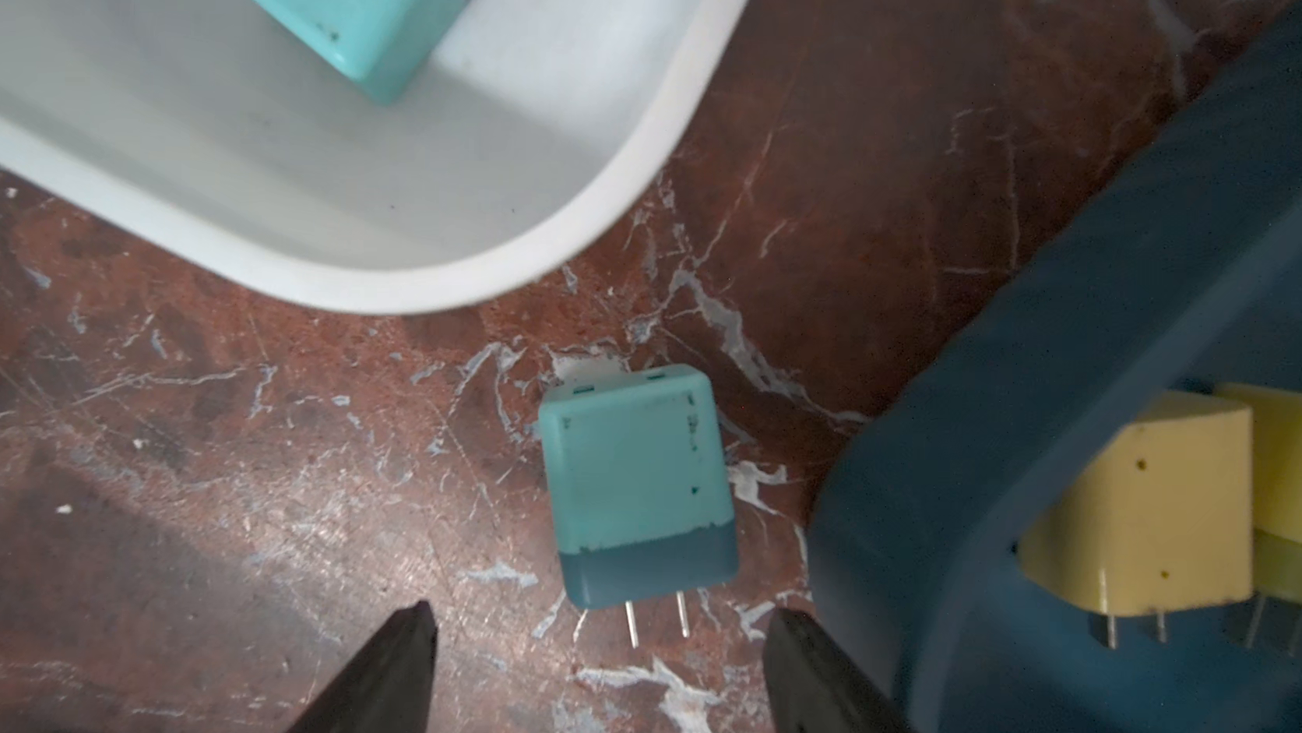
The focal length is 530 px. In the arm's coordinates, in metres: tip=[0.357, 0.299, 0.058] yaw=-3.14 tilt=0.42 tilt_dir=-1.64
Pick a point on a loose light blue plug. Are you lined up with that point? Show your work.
Loose light blue plug: pixel (639, 493)
Going straight down, the gripper lands at: (596, 570)
Gap right in the picture ≈ 0.009 m
Gap up in the picture ≈ 0.016 m
Picture right, in the arm's axes = (cos(yaw), sin(yaw)) = (cos(-3.14), sin(-3.14)) = (-1.000, -0.002)
Picture up, in the arm's axes = (-sin(yaw), cos(yaw)) = (0.002, -1.000)
Move = gap right * picture right + gap up * picture up = 0.009 * (-1.000, -0.002) + 0.016 * (0.002, -1.000) = (-0.009, -0.016) m
Target = tip + move = (0.357, 0.299) + (-0.009, -0.016) = (0.348, 0.283) m
Length of the move = sqrt((-0.009)^2 + (-0.016)^2) = 0.018 m
Lined up (within 0.02 m)? 0.018 < 0.02, so yes
